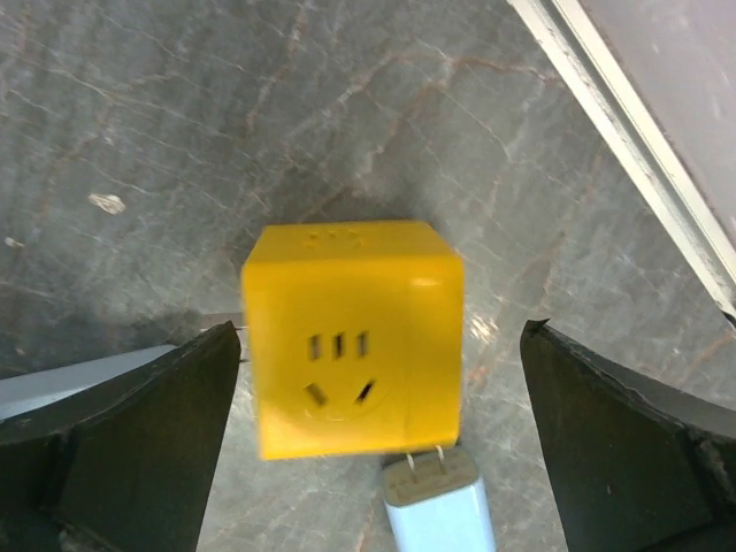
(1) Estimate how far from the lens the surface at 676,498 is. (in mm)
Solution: Around 70mm.
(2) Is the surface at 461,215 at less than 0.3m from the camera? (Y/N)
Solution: Y.
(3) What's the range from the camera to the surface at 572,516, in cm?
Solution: Around 10.9cm.
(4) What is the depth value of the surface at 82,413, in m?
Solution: Around 0.083m.
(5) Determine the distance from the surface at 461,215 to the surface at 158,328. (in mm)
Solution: Around 122mm.
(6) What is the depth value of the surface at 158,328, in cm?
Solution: Around 18.8cm.
